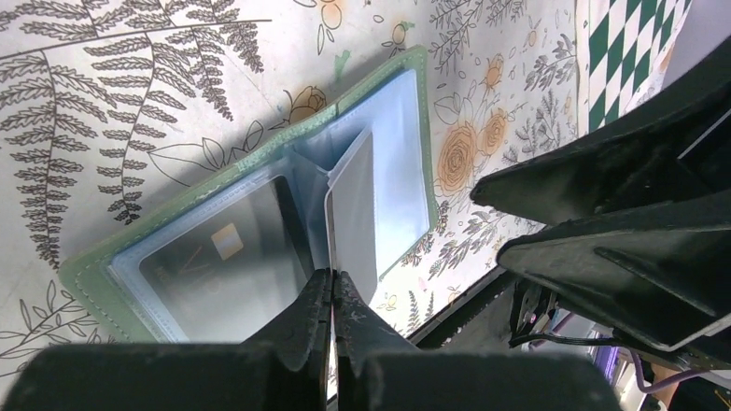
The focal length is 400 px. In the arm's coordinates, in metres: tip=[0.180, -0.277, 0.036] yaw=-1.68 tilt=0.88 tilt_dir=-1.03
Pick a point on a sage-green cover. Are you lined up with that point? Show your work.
Sage-green cover: pixel (89, 282)
Spot straight below the gripper: (299, 262)
Offset right in the image ~ -0.071 m
Offset up in the image ~ 0.017 m (measured in the arm's xy plane; from this camera angle, the point appears below the landing spot)
Image right, in the arm's axes = (cos(yaw), sin(yaw)) = (cos(-1.68), sin(-1.68)) = (-0.109, -0.994)
Image up, in the arm's axes = (-sin(yaw), cos(yaw)) = (0.994, -0.109)
Move = offset right * image right + offset up * image up = -0.071 * (-0.109, -0.994) + 0.017 * (0.994, -0.109) = (0.025, 0.069) m
Target = tip + move = (0.180, -0.277) + (0.025, 0.069) = (0.205, -0.208) m
Length of the move = sqrt(0.025**2 + 0.069**2) = 0.073 m
Lined up (within 0.02 m)? 0.073 >= 0.02, so no
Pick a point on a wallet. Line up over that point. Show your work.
Wallet: pixel (322, 203)
Spot straight below the gripper: (299, 262)
Offset right in the image ~ 0.000 m
Offset up in the image ~ 0.029 m
Image right, in the arm's axes = (cos(yaw), sin(yaw)) = (cos(-1.68), sin(-1.68)) = (-0.109, -0.994)
Image up, in the arm's axes = (-sin(yaw), cos(yaw)) = (0.994, -0.109)
Move = offset right * image right + offset up * image up = 0.000 * (-0.109, -0.994) + 0.029 * (0.994, -0.109) = (0.029, -0.003) m
Target = tip + move = (0.180, -0.277) + (0.029, -0.003) = (0.209, -0.280) m
Length of the move = sqrt(0.029**2 + (-0.003)**2) = 0.029 m
Lined up before moving (within 0.02 m)? 0.029 >= 0.02, so no
